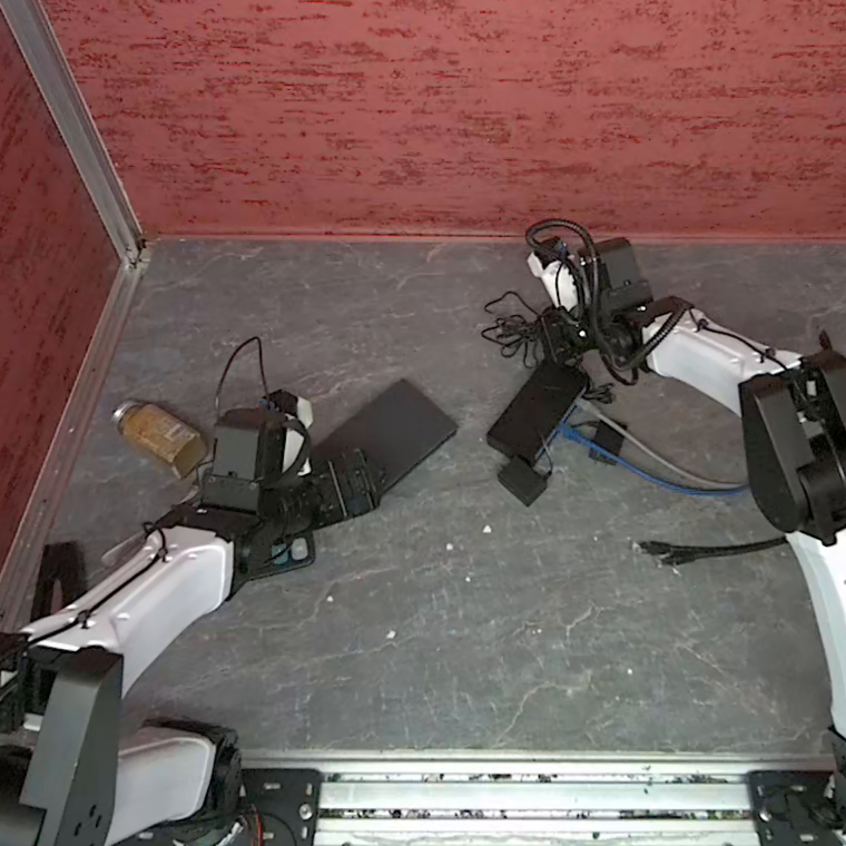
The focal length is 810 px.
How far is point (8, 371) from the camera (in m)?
0.957
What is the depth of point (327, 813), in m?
0.763
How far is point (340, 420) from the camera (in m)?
1.036
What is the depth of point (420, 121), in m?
1.105
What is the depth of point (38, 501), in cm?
101.3
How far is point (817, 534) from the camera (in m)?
0.635
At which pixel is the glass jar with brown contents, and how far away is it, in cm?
(171, 442), 95.7 cm
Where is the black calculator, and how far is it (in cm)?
(293, 547), 90.7 cm
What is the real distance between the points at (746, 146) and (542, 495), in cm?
57.4
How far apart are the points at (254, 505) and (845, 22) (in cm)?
88.3
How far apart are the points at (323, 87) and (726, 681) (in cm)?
85.5
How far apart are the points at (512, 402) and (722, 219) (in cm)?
47.6
